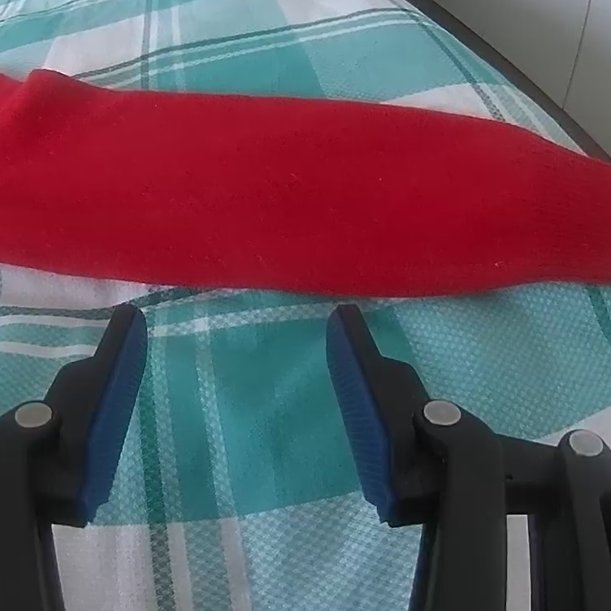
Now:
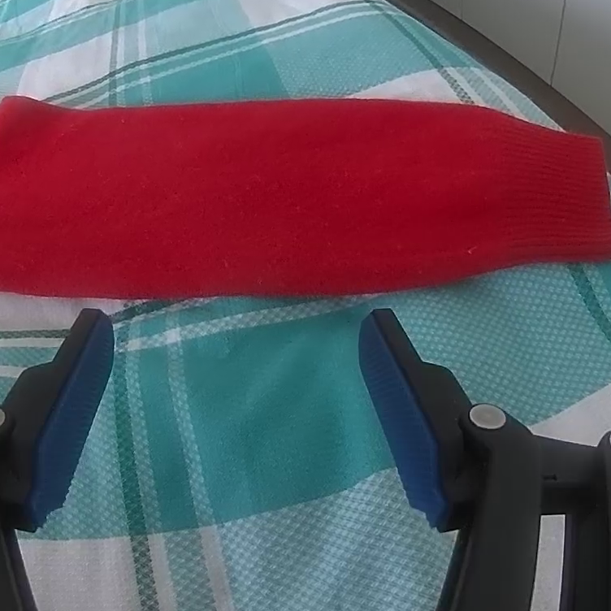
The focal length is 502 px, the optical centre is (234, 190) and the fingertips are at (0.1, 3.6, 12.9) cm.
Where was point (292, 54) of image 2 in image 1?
[329, 54]
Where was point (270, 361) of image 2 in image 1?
[300, 357]
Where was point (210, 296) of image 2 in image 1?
[239, 287]
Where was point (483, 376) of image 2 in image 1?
[503, 387]
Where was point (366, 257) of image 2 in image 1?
[397, 263]
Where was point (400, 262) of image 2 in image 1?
[430, 270]
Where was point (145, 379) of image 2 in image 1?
[171, 367]
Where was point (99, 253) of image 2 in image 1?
[127, 237]
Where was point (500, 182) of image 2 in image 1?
[529, 201]
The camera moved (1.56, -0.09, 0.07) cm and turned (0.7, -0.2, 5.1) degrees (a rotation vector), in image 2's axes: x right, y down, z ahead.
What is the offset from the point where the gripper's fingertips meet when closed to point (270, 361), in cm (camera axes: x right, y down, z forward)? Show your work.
Match in image 1: (300, 357)
Lens distortion: small
With the camera's turn undone = (300, 357) rotated by (-0.7, 0.2, -5.1) degrees = (317, 357)
Shift in x = 317 - 270 = 47 px
Pixels from centre = 317 - 234 = 83 px
Depth = (focal length * move right - pixels from centre * move ahead) / shift = (502 * 1.56 - 83 * 0.07) / 47 = (783.12 - 5.81) / 47 = 777.31 / 47 = 16.5 cm
Right of the camera: about 1.2 cm
Down from the camera: about 5.9 cm
Offset = (right, down, depth) - fingertips = (1.2, 5.9, 16.5) - (0.1, 3.6, 12.9) = (1.1, 2.3, 3.6) cm
Would closing now pinch that exact spot? no
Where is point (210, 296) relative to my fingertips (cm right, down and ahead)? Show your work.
Match in image 1: (239, 287)
Lens distortion: small
With the camera's turn undone = (239, 287) rotated by (-0.7, 0.2, -5.1) degrees = (250, 292)
Shift in x = 250 - 210 = 40 px
Pixels from centre = 250 - 234 = 16 px
Depth = (focal length * move right - pixels from centre * move ahead) / shift = (502 * 1.56 - 16 * 0.07) / 40 = (783.12 - 1.12) / 40 = 782 / 40 = 19.6 cm
Right of the camera = (x - centre x) * depth / focal length = (210 - 234) * 19.6 / 502 = -0.9 cm
Down from the camera = (y - centre y) * depth / focal length = (296 - 190) * 19.6 / 502 = 4.1 cm
Offset = (right, down, depth) - fingertips = (-0.9, 4.1, 19.6) - (0.1, 3.6, 12.9) = (-1.0, 0.5, 6.7) cm
Would closing now pinch that exact spot? no
